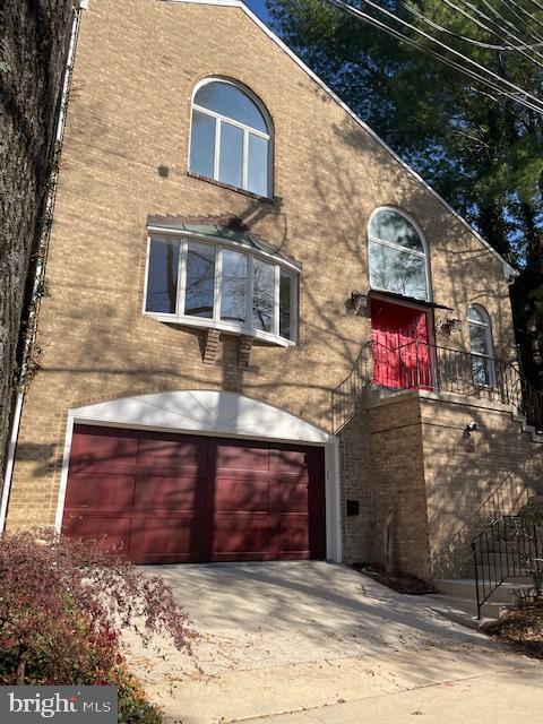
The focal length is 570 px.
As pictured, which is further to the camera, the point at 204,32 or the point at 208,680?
the point at 204,32

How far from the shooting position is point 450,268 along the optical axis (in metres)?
14.4

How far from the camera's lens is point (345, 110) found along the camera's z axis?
1364 cm

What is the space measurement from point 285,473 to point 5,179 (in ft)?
28.6

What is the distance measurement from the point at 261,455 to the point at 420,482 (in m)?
2.87

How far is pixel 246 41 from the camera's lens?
1248cm

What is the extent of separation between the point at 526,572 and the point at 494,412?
136 inches

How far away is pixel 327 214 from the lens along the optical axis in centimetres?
1256

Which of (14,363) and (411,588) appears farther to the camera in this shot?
(411,588)

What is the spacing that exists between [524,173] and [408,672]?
1296 cm

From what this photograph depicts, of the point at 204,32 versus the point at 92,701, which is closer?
the point at 92,701

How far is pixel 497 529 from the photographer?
1038 centimetres

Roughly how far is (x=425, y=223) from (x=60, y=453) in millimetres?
10387

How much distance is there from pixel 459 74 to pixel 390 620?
15.2 metres

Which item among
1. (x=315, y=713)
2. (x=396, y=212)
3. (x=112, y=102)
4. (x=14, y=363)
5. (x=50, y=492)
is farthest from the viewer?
(x=396, y=212)

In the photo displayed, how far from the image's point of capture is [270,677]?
526cm

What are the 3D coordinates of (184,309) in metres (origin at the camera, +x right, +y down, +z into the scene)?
(-1.52, -0.93, 9.99)

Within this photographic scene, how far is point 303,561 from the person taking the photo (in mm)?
10312

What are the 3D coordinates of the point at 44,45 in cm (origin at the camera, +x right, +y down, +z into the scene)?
(-119, -165, 296)

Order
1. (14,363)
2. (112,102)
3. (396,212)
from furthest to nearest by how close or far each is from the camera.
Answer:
(396,212), (112,102), (14,363)

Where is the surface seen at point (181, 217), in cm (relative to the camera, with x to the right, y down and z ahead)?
(-166, -266, 1045)

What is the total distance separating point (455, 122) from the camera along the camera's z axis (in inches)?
727

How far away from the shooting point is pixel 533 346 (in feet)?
59.9
